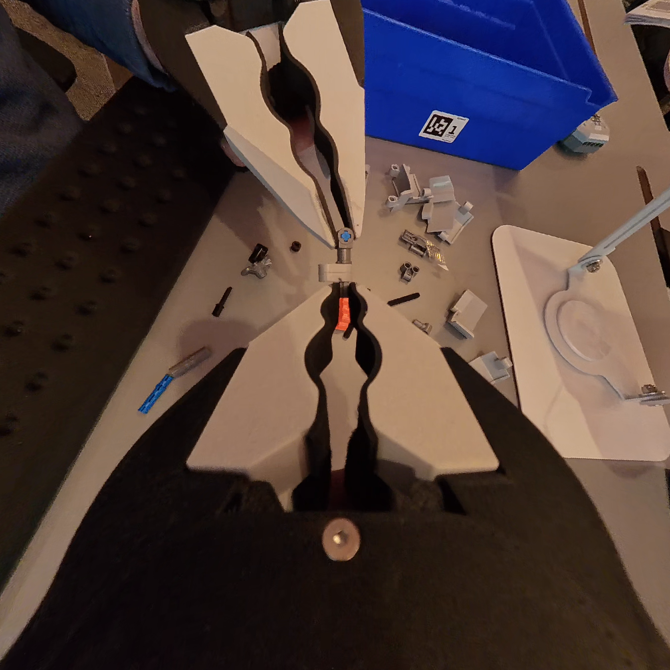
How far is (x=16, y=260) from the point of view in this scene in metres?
0.182

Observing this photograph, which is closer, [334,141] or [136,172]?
[334,141]

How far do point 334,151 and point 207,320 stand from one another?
0.461 ft

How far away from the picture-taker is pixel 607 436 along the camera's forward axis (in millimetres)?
274

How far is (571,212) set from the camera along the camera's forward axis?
37.2cm

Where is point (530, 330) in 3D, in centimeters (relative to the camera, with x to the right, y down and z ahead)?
(18.1, -0.5, 29.0)

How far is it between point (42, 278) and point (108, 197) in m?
0.064

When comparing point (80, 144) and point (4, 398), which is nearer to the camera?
point (4, 398)

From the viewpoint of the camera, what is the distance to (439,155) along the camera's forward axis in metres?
0.341

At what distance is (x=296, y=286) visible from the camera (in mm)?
246

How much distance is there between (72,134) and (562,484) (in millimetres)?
343

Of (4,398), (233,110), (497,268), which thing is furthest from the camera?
(497,268)

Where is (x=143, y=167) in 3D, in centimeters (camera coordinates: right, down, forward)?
(-13.2, -11.6, 22.0)

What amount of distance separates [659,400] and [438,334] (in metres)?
0.190

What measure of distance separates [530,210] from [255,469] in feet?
1.346

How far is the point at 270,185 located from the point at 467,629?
145 mm

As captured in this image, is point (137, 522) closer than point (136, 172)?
Yes

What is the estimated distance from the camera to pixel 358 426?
224 millimetres

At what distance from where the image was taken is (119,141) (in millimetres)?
222

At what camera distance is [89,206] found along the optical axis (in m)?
0.201

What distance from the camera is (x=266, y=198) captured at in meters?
0.263

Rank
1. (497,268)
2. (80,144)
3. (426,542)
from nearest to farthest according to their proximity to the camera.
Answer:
(426,542) < (80,144) < (497,268)

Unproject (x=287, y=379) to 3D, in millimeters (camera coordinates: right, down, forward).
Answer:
(-12, 11, 85)
